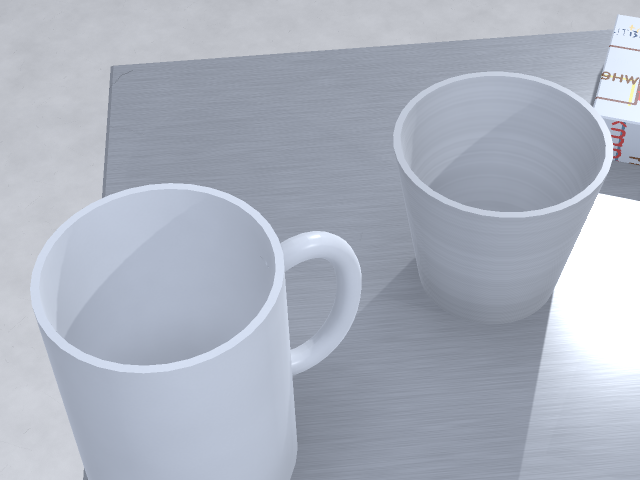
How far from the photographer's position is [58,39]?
2023 millimetres

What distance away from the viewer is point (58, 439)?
1451 mm

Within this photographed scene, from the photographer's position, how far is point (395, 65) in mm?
638

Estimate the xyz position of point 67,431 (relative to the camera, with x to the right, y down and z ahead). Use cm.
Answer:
(-31.8, 24.2, 145.9)

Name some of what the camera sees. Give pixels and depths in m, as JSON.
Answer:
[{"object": "cup", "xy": [498, 169], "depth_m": 0.530}]

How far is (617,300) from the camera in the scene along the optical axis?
0.518 meters

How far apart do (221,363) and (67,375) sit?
5.4cm

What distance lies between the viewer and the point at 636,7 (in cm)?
204.2

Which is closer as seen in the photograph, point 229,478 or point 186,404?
point 186,404

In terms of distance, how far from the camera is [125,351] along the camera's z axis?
0.472 m

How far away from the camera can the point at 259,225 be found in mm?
406

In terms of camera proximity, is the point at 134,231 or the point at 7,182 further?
the point at 7,182

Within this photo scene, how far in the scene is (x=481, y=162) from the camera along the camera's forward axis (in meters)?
0.529

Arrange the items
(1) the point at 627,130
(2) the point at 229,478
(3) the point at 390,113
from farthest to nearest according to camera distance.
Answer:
(3) the point at 390,113 → (1) the point at 627,130 → (2) the point at 229,478

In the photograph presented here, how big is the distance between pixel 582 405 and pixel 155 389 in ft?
0.646

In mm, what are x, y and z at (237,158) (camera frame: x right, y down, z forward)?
(-42, -42, 590)

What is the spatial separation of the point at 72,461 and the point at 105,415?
3.577 feet

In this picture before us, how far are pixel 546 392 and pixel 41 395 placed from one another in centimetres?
112.0
